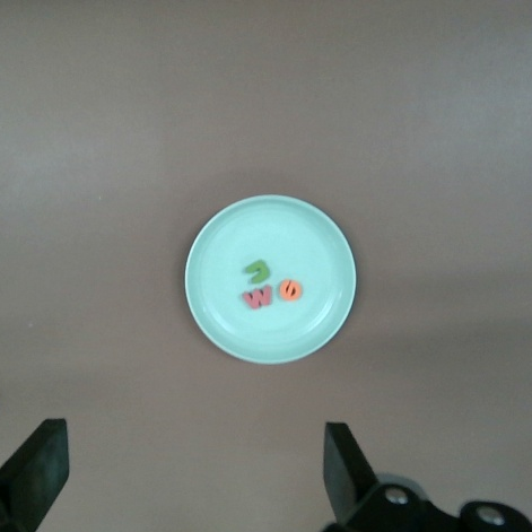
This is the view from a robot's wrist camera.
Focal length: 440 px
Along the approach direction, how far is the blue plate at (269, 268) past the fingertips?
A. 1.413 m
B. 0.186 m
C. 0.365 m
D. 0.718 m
C
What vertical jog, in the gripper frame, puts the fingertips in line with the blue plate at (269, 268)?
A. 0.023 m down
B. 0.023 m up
B
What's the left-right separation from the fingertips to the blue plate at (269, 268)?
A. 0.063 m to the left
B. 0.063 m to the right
B
